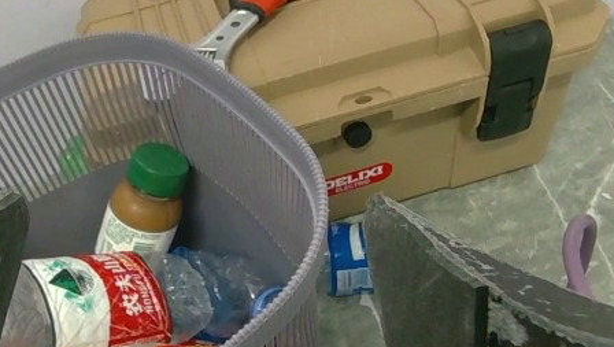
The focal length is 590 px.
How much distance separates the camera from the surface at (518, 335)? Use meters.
0.080

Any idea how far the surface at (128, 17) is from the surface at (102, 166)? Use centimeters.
17.8

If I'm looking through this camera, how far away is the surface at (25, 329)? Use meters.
0.288

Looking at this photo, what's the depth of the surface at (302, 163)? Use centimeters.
27.8

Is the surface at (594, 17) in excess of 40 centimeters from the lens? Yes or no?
Yes

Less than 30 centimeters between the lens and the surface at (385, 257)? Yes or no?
Yes

